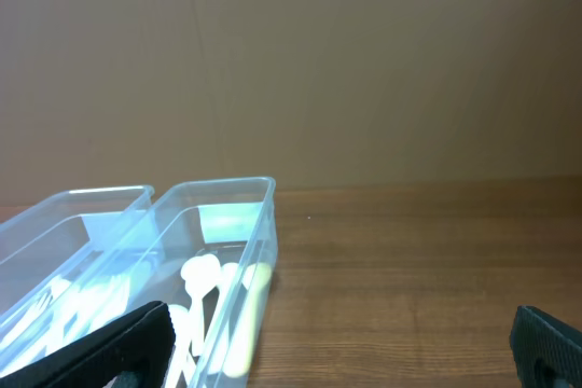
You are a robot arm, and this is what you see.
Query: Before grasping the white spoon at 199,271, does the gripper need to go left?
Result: yep
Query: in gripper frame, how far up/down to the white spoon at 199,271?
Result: down 0.179 m
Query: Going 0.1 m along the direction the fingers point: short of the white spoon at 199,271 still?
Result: yep
